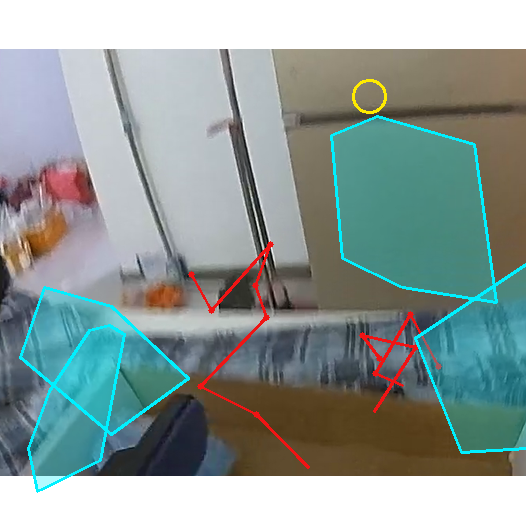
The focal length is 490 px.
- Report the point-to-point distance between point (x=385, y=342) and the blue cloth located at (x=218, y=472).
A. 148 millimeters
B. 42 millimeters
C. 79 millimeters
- A
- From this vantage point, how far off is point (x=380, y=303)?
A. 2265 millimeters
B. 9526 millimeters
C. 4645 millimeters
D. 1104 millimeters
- D
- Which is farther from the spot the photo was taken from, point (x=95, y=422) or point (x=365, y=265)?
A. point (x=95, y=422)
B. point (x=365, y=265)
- B
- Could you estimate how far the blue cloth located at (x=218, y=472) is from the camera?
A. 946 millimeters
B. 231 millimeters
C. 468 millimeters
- B
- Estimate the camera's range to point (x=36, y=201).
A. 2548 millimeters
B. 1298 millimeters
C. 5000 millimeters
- A
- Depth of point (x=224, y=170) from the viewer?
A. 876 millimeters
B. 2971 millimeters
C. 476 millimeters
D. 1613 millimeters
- D
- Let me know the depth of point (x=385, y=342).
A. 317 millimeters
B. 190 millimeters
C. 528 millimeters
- A
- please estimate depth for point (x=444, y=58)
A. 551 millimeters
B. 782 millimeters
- B
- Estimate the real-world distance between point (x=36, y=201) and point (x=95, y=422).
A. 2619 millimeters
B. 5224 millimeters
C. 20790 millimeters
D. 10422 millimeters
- A
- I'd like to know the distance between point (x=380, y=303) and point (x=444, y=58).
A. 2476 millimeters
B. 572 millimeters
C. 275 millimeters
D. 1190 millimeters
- B
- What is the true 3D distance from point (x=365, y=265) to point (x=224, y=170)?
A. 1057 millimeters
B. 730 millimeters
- B
